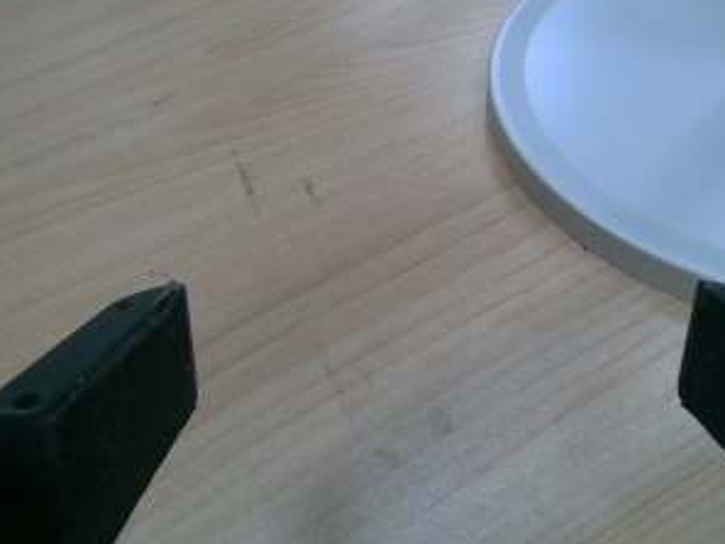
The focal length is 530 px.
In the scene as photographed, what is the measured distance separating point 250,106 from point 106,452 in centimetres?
19.3

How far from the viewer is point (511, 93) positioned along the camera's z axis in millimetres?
195

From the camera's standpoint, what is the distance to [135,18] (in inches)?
11.77

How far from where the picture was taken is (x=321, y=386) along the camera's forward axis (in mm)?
155

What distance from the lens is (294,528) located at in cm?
13.4

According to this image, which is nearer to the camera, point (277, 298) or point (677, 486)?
point (677, 486)

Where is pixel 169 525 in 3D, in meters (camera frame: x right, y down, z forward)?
(-0.050, 0.067, 0.139)

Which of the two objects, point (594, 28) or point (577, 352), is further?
point (594, 28)

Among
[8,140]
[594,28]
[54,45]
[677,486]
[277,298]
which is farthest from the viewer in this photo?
[54,45]

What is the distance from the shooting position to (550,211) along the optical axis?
0.566ft

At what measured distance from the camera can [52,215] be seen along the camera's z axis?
0.216 m

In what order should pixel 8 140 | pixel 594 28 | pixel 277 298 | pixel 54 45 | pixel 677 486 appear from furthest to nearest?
pixel 54 45 > pixel 8 140 > pixel 594 28 > pixel 277 298 > pixel 677 486

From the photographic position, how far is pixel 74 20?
0.309 meters

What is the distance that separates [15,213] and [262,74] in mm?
121

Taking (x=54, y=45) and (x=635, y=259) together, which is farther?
(x=54, y=45)

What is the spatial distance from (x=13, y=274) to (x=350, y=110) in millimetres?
145

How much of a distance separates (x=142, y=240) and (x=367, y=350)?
10.0 cm

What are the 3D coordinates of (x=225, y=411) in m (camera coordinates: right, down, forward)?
(-0.040, 0.041, 0.155)

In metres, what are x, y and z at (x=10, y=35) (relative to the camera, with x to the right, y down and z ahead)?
(-0.203, -0.137, 0.311)

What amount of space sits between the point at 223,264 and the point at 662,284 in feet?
0.462

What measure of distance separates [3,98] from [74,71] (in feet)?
0.121

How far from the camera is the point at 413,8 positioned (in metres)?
0.260

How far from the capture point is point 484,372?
0.149 meters
